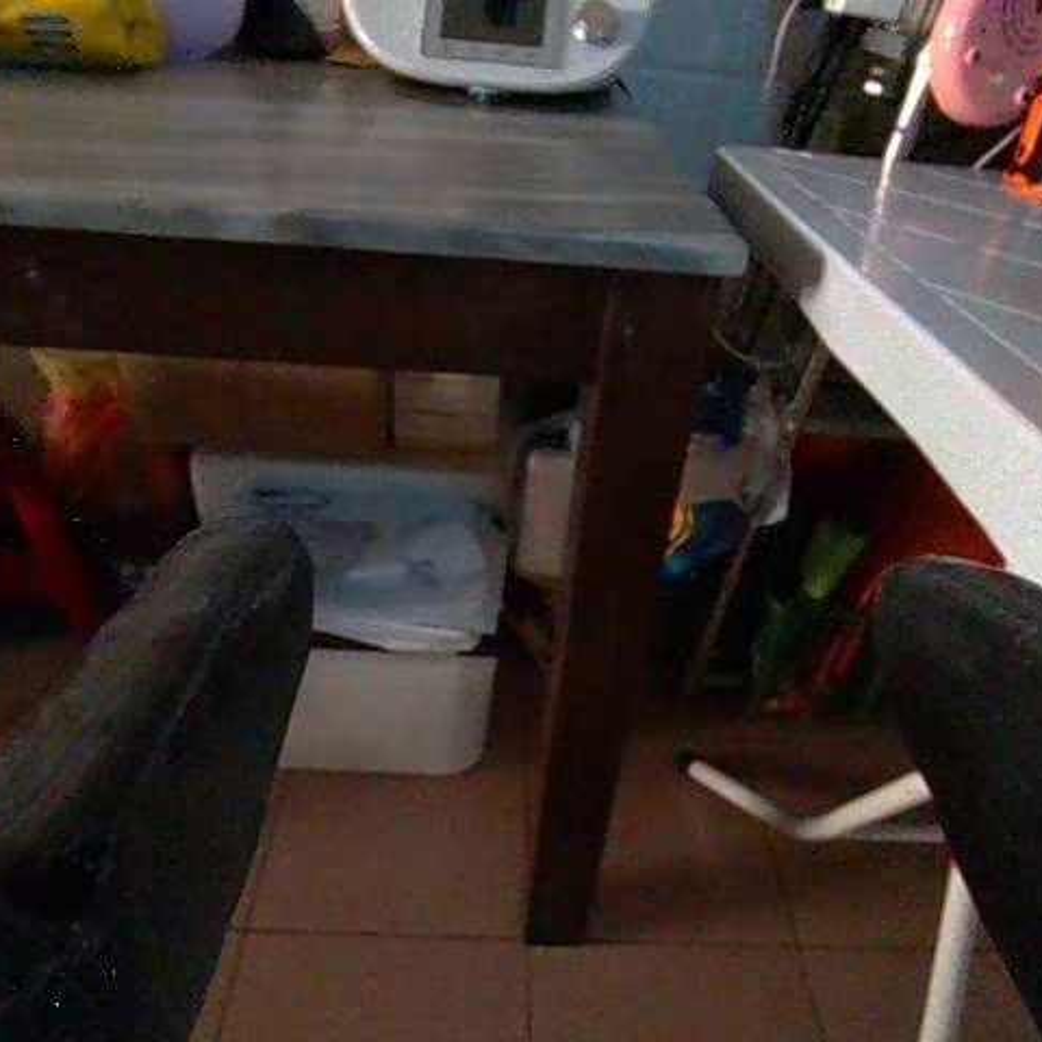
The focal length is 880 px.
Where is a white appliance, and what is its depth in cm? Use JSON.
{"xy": [478, 44], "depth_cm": 73.9}
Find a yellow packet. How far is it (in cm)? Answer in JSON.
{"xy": [103, 33], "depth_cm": 69.6}
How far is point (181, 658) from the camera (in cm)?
7.0
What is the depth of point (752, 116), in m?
1.002
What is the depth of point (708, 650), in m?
1.067
